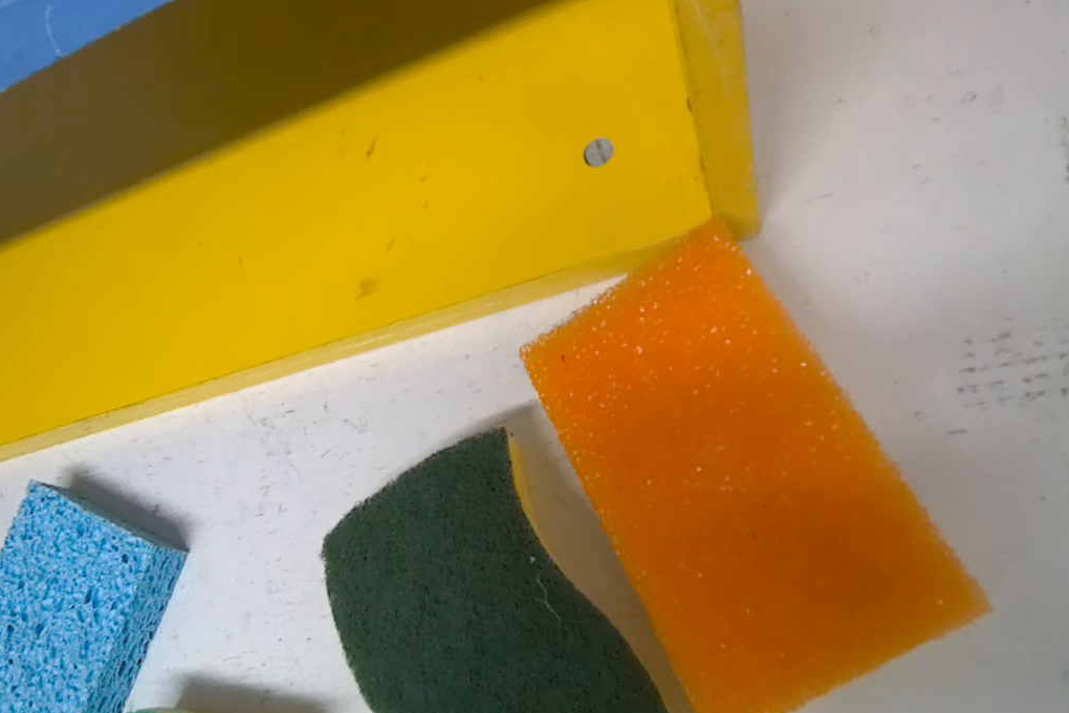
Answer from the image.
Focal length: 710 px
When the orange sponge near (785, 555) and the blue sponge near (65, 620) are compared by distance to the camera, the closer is the orange sponge.
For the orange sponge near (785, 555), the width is 6.7 centimetres.
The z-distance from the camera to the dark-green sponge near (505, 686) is 18.1 centimetres.
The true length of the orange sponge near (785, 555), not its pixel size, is 11.1 centimetres.
